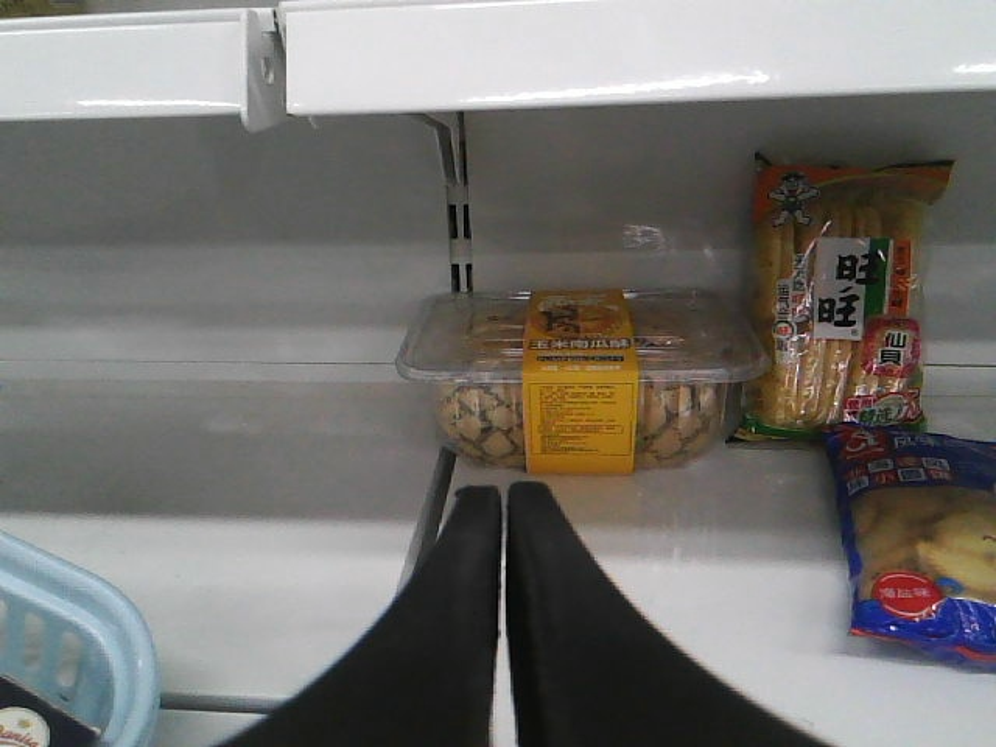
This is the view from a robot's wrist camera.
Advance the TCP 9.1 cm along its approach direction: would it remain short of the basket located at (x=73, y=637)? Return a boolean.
True
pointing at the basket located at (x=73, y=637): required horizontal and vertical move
Left: 17.0 cm, then down: 14.7 cm.
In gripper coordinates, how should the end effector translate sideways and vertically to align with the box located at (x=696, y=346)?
Right: 13.2 cm, then down: 10.8 cm.
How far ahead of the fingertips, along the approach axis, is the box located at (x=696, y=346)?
37.0 cm.
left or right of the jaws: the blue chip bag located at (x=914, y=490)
Right.
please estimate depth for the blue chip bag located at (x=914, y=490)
43.6 cm.
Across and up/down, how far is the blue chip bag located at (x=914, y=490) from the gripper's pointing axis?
Right: 23.5 cm, then down: 15.9 cm.
